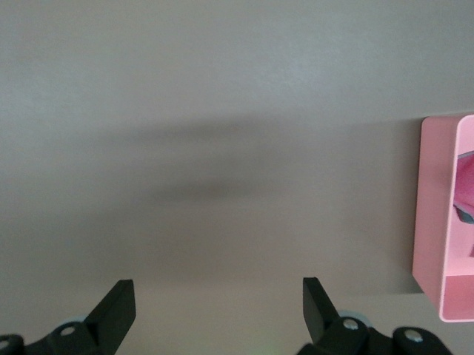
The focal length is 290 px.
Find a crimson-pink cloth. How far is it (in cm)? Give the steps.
Pixel: (463, 168)
Opposite edges: (464, 156), (464, 211)
Span in pixels = 211 - 156 = 55 px
Real span ≈ 9.2 cm
Depth = focal length * real span / span in pixels = 290 * 9.2 / 55 = 48.5 cm
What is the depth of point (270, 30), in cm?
43.6
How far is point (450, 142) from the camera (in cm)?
38.5
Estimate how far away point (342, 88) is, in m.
0.45
